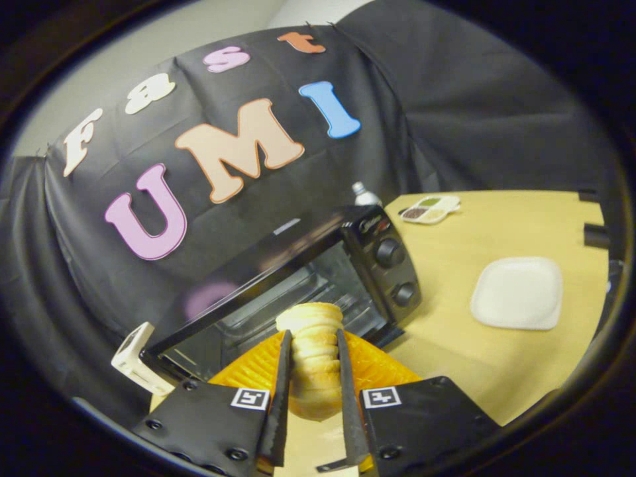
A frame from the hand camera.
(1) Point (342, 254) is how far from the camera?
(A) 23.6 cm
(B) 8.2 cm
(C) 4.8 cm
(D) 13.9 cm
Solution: A
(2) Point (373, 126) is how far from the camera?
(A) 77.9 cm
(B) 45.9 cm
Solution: A
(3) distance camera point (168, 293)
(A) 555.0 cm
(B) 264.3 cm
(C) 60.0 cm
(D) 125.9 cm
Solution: C
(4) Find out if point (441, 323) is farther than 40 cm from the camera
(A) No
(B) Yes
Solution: A
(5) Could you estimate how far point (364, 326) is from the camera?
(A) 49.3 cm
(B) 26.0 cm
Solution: B
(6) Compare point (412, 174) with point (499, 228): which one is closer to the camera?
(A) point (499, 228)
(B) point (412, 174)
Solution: A
